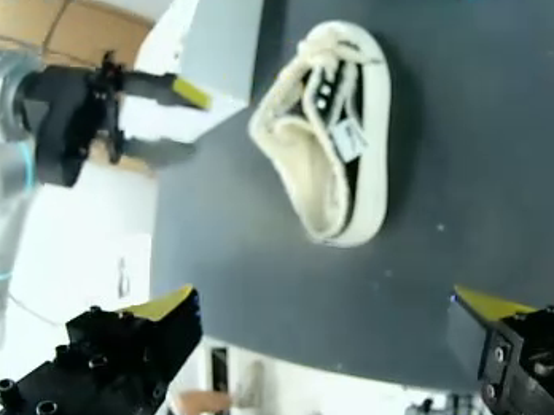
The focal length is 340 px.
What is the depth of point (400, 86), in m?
0.343
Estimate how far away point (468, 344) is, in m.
0.090
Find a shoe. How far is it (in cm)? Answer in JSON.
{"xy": [325, 126], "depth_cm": 29.1}
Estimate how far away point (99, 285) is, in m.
1.232
